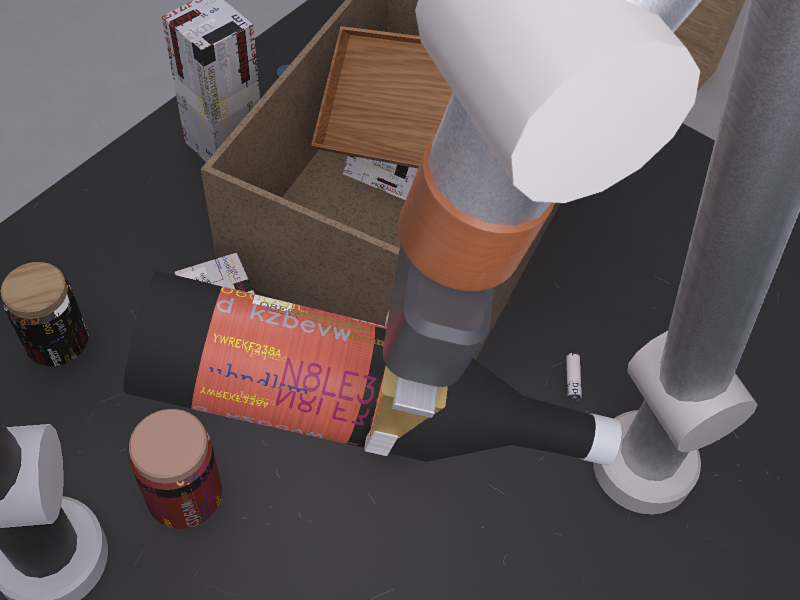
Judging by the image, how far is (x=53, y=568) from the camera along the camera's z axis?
0.836 meters

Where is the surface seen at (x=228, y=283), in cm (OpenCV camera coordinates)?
(-17.2, -1.7, 97.5)

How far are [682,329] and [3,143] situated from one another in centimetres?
184.9

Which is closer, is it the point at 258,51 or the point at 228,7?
the point at 228,7

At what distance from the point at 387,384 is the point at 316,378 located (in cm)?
8.5

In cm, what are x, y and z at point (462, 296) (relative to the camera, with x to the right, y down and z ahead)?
(2.9, -0.2, 45.0)

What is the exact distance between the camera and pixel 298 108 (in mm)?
1081

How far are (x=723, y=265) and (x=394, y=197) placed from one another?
582mm

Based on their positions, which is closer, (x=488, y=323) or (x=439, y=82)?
(x=488, y=323)

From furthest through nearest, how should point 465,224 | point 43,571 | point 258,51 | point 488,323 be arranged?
1. point 258,51
2. point 43,571
3. point 488,323
4. point 465,224

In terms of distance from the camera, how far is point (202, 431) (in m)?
0.842

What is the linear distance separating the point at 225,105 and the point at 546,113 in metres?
0.815

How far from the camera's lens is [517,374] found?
102.5 centimetres

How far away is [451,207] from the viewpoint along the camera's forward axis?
0.410 m

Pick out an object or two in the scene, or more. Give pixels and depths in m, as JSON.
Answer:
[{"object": "bottle", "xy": [326, 377], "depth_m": 0.558}, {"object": "box", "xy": [211, 70], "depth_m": 1.033}]

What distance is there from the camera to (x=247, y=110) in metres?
1.119

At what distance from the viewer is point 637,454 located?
906 mm

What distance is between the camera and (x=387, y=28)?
1.236 meters
